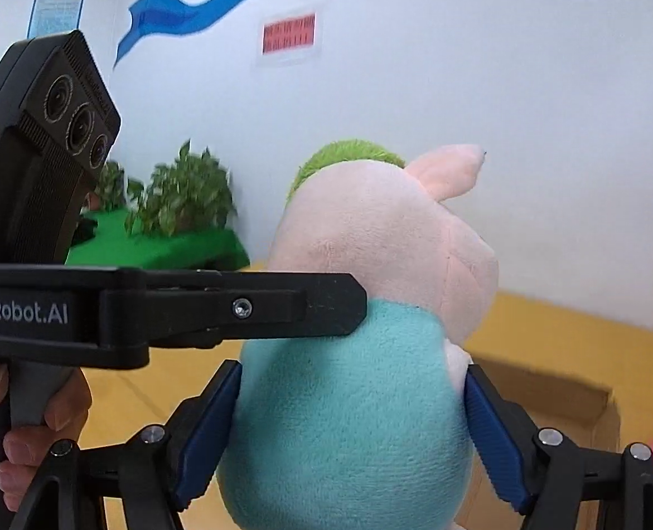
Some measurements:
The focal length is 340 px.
From where this photo was taken, how far away is point x=193, y=243? Give it in centimetres. A rough figure will do. Leave out the unit.
=> 127
What's the camera's distance to point x=116, y=407? Give it in centimetres. A rough figure will do. Leave out the unit.
=> 46
distance from point x=640, y=242 to point x=193, y=243? Give it in centimetres. A rough figure will do. Leave out the unit.
=> 151
Which object has the greater depth, point x=213, y=14 or point x=121, y=108?
=> point x=121, y=108
